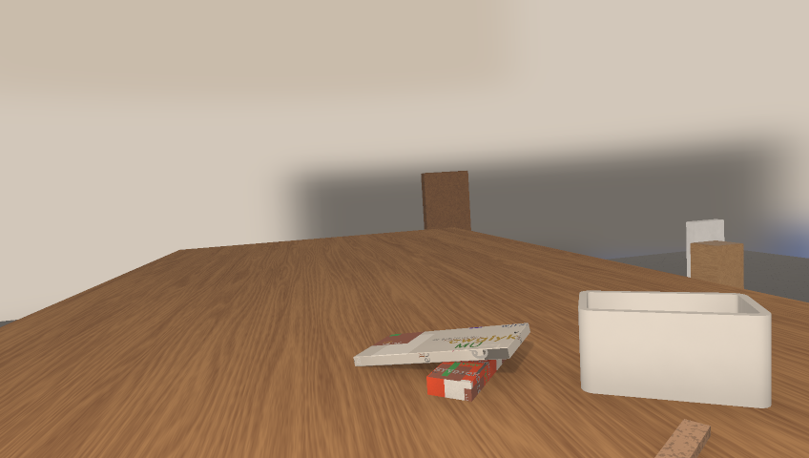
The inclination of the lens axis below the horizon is 5 deg.
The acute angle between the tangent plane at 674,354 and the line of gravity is 0 deg.
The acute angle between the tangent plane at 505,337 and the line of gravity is 81 deg.
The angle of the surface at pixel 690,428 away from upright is 90 deg.
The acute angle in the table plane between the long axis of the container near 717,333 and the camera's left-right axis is 21 deg.
